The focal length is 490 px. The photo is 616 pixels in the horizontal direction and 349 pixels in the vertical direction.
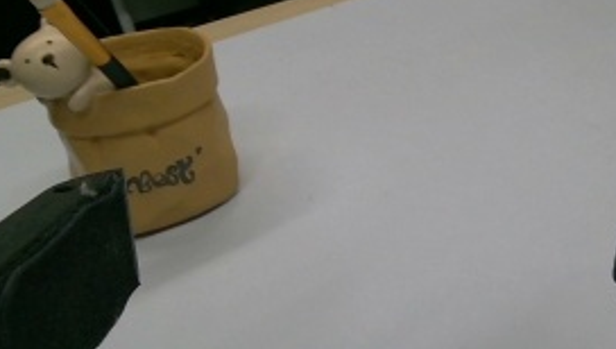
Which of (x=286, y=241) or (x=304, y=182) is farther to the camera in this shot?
(x=304, y=182)

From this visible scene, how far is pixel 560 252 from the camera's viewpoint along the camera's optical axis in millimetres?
207

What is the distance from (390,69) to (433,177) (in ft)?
0.419

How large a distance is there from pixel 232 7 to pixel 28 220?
1.199 metres

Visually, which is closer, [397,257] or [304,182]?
[397,257]

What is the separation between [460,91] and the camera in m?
0.322

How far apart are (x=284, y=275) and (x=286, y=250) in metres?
0.015

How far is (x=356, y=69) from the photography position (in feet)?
1.191

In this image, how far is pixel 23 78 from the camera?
191mm

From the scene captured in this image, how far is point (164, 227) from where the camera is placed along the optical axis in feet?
0.827

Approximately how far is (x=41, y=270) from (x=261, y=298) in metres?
0.149

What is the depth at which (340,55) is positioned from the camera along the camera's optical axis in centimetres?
38.4

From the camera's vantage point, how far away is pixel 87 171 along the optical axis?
0.223 metres

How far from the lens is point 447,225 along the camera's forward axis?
0.229 meters

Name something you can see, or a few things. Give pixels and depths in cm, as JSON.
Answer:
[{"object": "pot", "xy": [148, 130], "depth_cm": 21.7}]

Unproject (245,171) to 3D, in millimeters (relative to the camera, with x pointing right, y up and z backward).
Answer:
(-35, 2, -281)

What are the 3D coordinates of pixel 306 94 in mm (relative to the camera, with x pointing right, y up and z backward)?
(0, 56, -344)

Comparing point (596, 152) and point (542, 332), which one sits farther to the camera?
point (596, 152)
